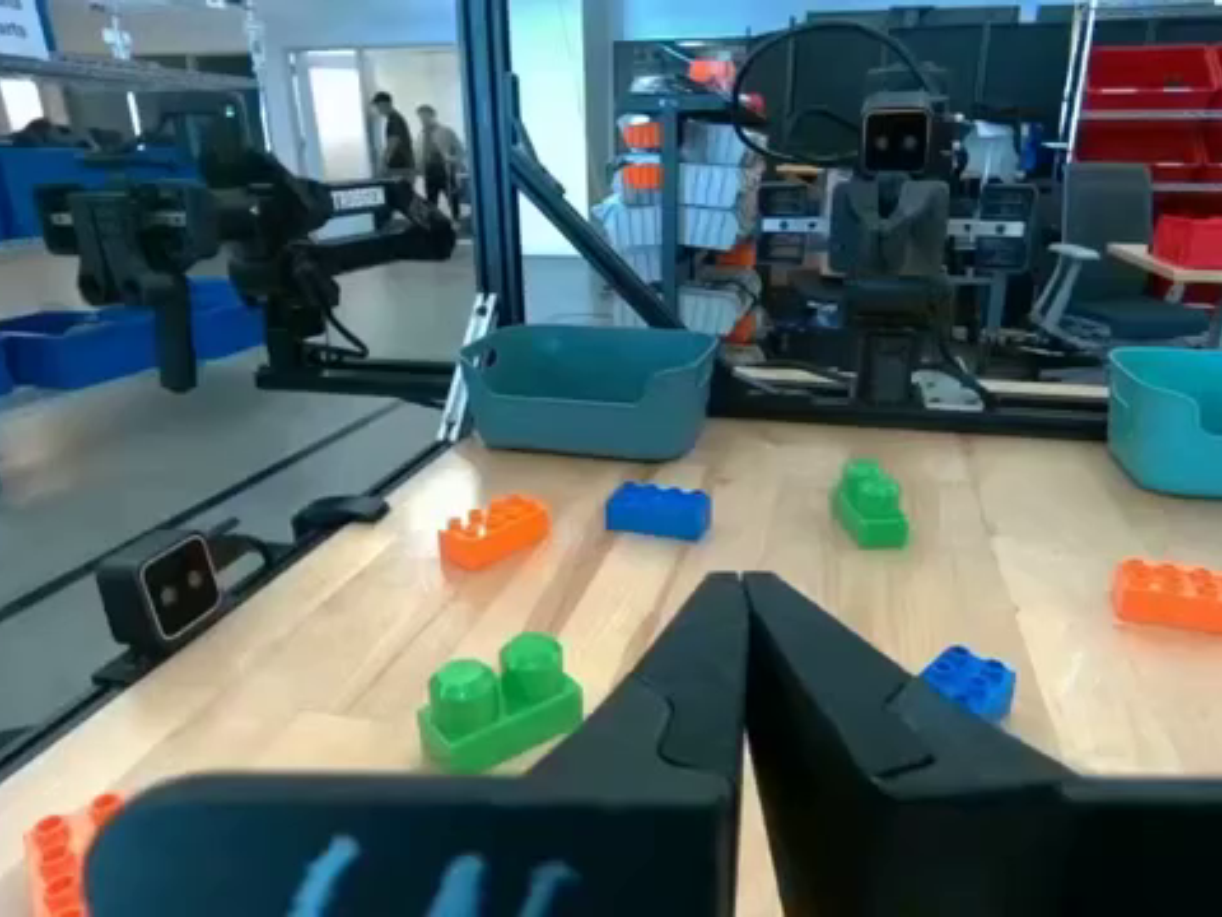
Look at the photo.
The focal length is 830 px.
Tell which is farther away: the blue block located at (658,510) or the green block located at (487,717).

The blue block, by depth.

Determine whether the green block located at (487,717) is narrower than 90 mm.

Yes

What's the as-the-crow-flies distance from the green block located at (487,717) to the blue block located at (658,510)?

It's about 213 mm.

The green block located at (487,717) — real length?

61 mm, roughly.

